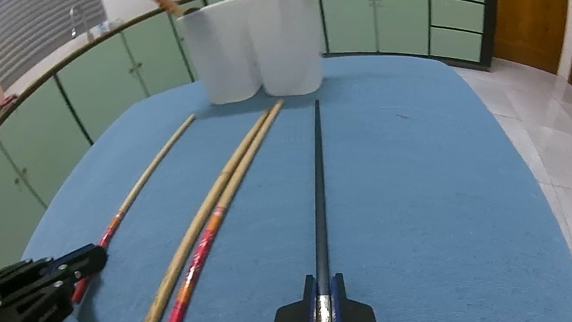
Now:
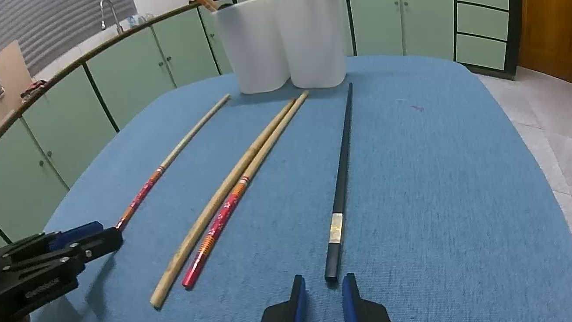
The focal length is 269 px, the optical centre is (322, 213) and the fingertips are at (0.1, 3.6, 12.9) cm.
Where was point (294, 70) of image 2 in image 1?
[267, 76]
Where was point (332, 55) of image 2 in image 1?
[307, 58]
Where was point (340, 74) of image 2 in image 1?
[316, 79]
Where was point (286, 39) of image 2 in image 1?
[257, 43]
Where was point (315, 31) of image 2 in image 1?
[288, 34]
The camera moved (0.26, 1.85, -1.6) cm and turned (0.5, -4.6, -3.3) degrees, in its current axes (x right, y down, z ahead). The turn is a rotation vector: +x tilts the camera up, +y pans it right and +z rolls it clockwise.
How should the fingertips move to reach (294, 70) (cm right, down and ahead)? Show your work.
Same point in image 1: (267, 76)
Lens distortion: too large to triangulate
Estimated depth ≈ 28.4 cm
Right of the camera ≈ -3.3 cm
Down from the camera ≈ -16.9 cm
From the fingertips = (right, down, depth) - fingertips = (-3.3, -16.9, 28.4) - (0.1, 3.6, 12.9) = (-3.4, -20.5, 15.5) cm
Between the fingers? no
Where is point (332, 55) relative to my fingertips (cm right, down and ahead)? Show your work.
Same point in image 1: (307, 58)
Lens distortion: too large to triangulate
Estimated depth ≈ 26.1 cm
Right of the camera ≈ 1.1 cm
Down from the camera ≈ -17.5 cm
From the fingertips = (right, down, depth) - fingertips = (1.1, -17.5, 26.1) - (0.1, 3.6, 12.9) = (1.0, -21.1, 13.2) cm
Between the fingers? no
